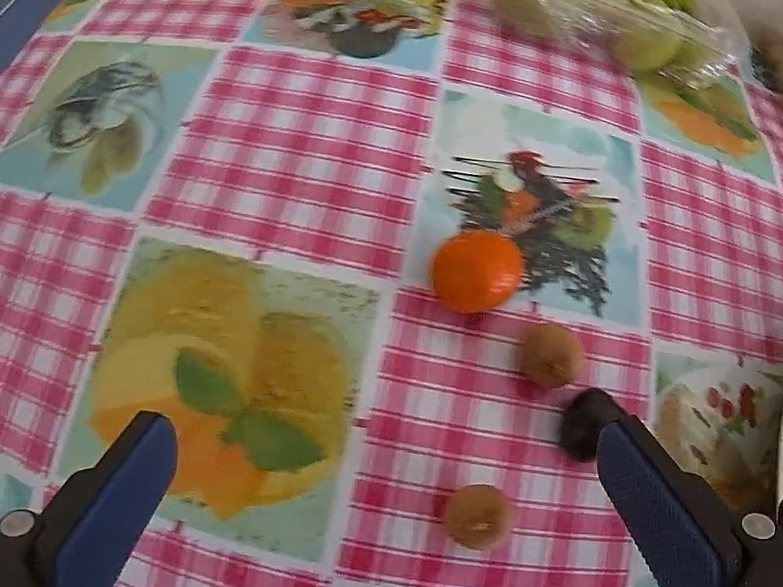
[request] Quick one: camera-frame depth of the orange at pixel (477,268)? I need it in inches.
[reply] 7.5 in.
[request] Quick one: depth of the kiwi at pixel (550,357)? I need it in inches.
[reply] 7.3 in.
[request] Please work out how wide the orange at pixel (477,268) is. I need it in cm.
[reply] 3.7 cm.
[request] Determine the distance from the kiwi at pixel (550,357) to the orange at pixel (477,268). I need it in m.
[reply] 0.045 m.
